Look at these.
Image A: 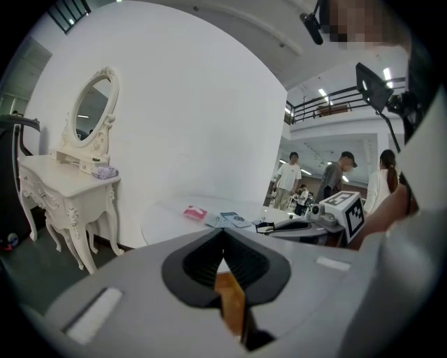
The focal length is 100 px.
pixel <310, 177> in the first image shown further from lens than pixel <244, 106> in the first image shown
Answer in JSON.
{"estimate": true}
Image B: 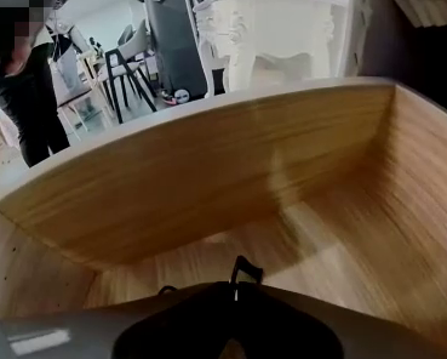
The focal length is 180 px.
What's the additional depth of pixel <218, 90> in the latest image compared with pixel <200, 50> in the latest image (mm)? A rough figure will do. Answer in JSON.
{"estimate_mm": 362}
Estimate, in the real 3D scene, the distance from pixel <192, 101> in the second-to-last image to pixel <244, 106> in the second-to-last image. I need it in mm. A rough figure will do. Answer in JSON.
{"estimate_mm": 419}
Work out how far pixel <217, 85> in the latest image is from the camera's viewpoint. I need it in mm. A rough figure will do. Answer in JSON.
{"estimate_mm": 1559}
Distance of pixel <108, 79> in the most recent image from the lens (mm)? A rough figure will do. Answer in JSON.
{"estimate_mm": 1365}
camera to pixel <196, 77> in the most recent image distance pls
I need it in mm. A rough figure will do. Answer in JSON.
{"estimate_mm": 1515}
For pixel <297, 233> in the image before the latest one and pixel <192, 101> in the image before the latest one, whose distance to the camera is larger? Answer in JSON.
{"estimate": "pixel <192, 101> in the image before the latest one"}
